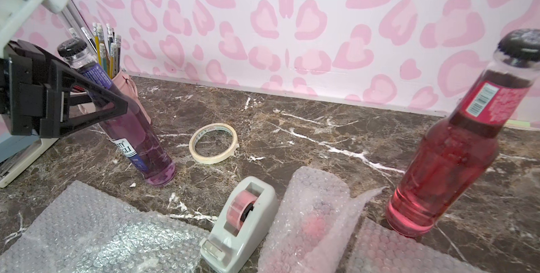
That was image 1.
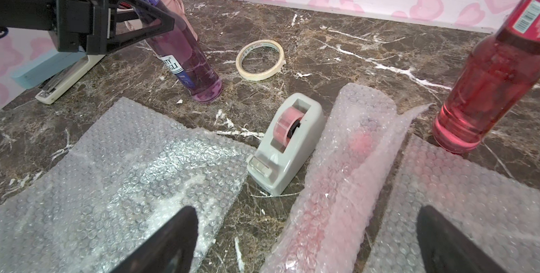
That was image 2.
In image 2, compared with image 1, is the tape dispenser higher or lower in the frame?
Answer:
higher
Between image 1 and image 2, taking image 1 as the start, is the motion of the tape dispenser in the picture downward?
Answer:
no
